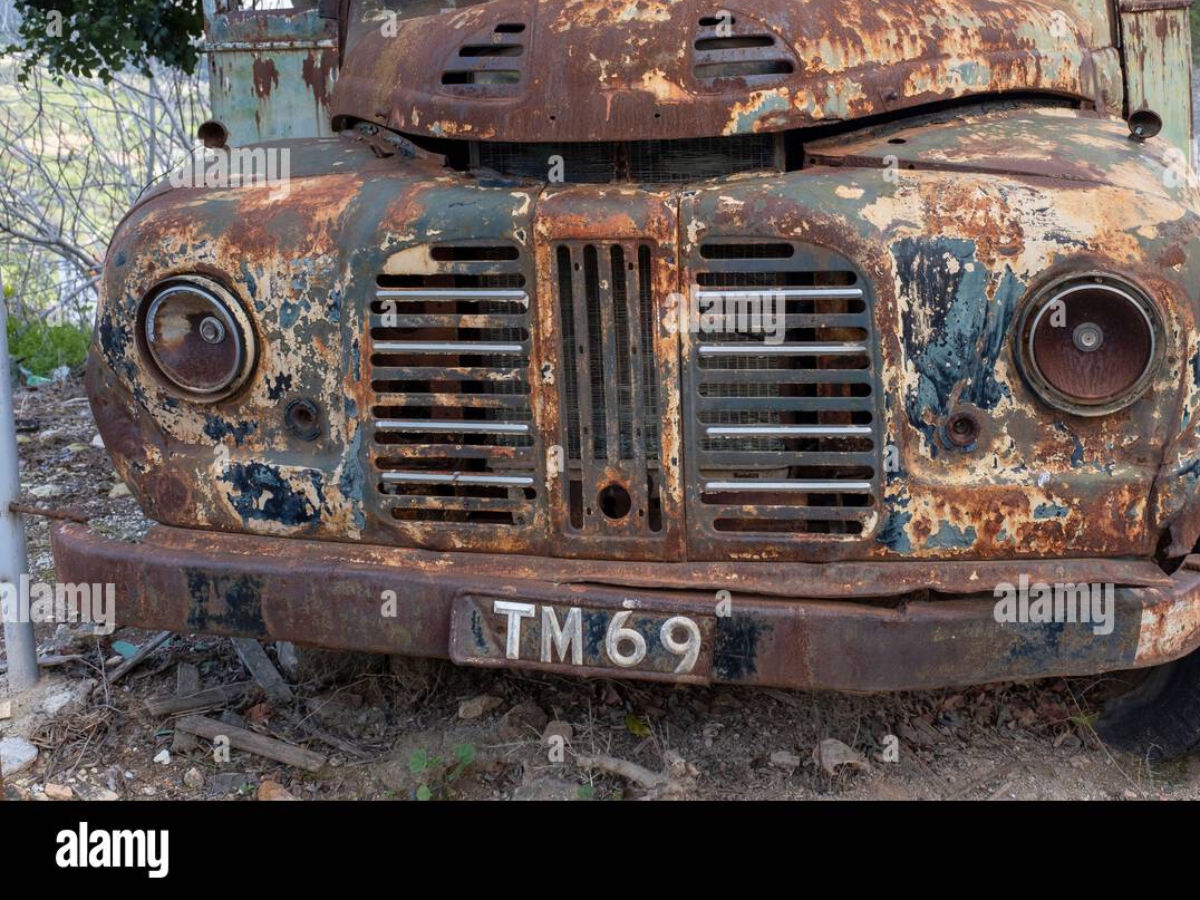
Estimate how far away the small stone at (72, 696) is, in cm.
352.0
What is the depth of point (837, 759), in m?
3.184
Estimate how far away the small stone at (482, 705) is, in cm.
342.4
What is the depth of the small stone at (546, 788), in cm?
308.0
